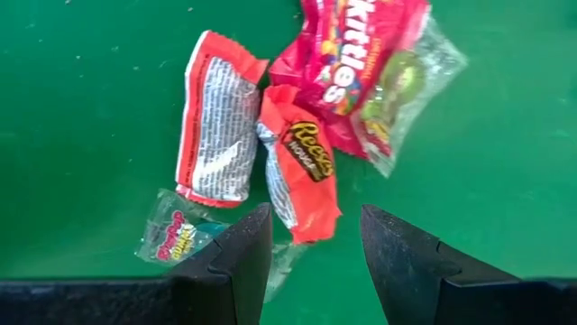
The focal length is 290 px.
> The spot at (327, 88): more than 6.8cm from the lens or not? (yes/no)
yes
